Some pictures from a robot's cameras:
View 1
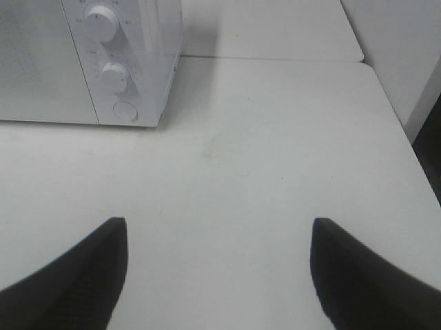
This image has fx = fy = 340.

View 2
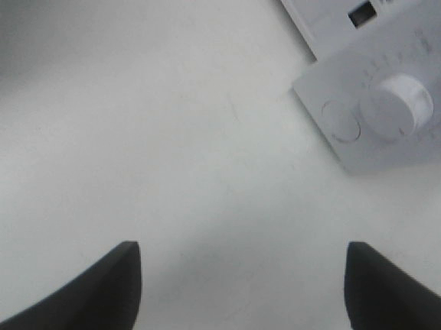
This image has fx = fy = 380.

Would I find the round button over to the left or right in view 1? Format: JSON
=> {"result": "left"}
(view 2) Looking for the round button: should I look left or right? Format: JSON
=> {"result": "right"}
